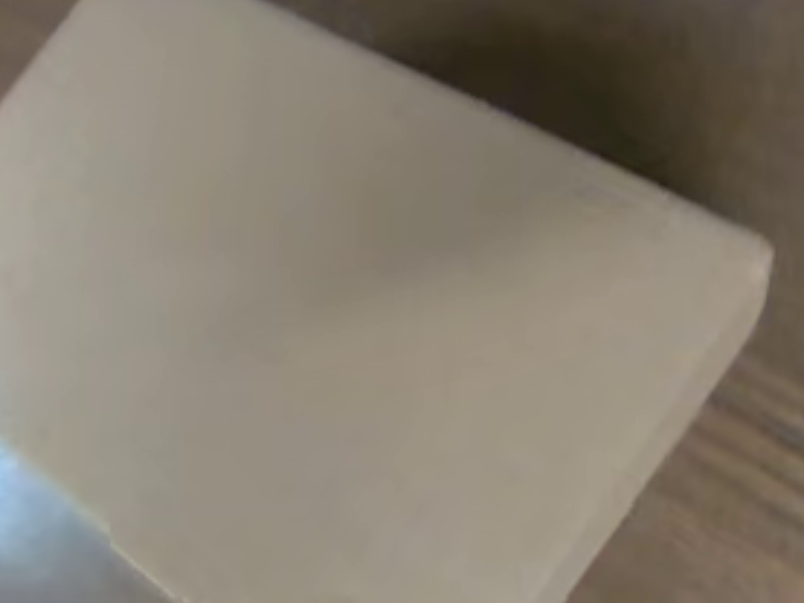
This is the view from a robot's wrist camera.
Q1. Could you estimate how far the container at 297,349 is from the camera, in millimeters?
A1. It's 233 mm away.

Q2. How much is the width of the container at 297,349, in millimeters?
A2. Somewhere near 144 mm.

